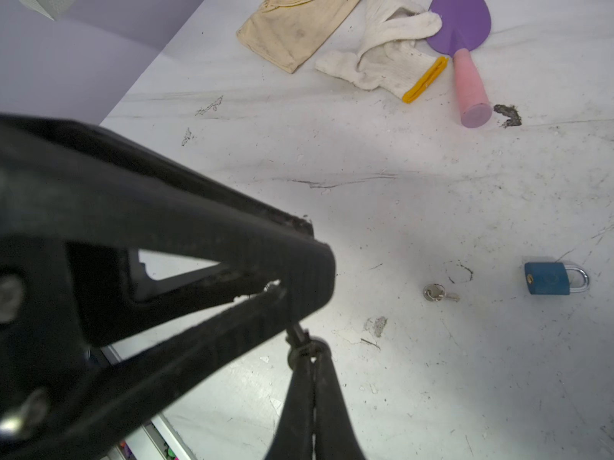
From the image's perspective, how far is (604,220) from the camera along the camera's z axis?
8.59 inches

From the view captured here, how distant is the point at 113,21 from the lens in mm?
412

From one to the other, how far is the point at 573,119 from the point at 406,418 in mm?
309

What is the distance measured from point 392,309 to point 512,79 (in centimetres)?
26.9

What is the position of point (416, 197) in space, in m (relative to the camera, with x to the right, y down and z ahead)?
(0.113, -0.032, 0.263)

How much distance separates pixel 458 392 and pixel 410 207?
155mm

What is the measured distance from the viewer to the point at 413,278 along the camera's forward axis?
24.2 cm

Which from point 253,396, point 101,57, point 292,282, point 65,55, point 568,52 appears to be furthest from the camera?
point 101,57

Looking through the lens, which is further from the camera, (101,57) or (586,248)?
(101,57)

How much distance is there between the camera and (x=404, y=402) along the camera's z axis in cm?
21.6

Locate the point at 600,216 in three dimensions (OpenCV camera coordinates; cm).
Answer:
(25.6, -1.1, 22.0)

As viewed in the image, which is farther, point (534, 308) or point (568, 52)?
point (568, 52)

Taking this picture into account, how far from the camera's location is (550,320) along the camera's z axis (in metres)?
0.21

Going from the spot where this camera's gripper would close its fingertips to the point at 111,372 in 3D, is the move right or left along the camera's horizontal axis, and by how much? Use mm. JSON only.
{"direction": "left", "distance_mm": 45}

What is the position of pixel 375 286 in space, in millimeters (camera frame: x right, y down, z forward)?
(65, 50, 248)

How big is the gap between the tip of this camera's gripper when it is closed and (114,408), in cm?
6.0

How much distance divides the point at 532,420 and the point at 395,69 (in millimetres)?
340

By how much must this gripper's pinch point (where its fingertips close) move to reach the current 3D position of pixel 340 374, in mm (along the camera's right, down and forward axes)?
(30, 73, 138)

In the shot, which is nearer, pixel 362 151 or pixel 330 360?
pixel 330 360

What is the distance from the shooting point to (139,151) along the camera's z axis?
2.88 inches

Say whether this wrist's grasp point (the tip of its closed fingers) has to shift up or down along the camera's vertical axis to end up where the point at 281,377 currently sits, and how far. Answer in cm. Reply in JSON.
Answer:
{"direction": "down", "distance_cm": 8.0}

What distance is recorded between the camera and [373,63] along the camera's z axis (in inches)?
12.37

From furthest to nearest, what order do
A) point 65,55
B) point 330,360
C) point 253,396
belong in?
point 65,55
point 253,396
point 330,360

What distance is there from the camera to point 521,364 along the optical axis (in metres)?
0.20

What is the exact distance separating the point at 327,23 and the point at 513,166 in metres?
0.30

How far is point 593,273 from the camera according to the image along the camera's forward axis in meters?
0.21

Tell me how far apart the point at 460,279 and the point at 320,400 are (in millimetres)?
209
